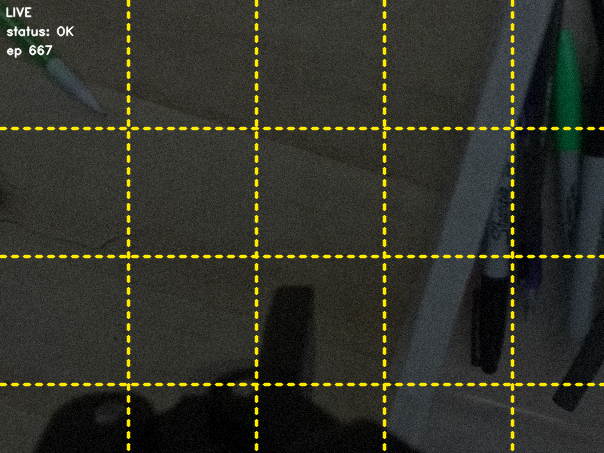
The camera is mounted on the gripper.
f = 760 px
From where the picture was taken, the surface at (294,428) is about 10.4 cm away.
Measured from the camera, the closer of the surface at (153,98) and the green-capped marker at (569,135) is the green-capped marker at (569,135).
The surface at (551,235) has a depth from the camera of 33.8 cm.
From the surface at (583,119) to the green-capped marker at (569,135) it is 1.0 cm.
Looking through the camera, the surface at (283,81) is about 34.7 cm away.
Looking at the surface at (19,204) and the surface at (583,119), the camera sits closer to the surface at (583,119).
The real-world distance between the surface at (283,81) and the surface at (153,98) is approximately 6.2 cm.
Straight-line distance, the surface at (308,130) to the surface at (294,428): 25.8 cm.
